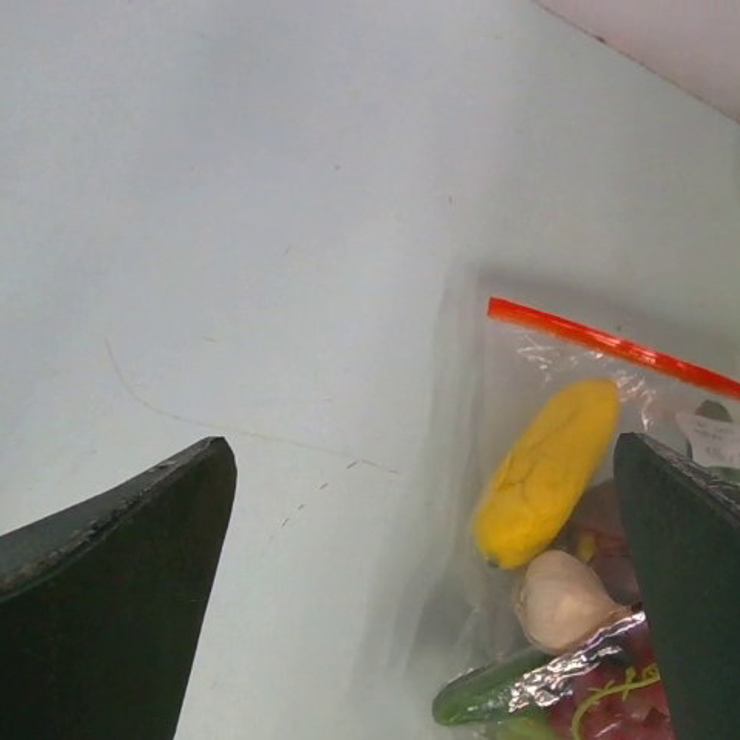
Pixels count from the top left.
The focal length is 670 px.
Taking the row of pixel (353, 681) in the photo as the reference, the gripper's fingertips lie above it.
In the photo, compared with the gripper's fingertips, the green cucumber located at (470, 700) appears lower.
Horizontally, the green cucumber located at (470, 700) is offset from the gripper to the right.
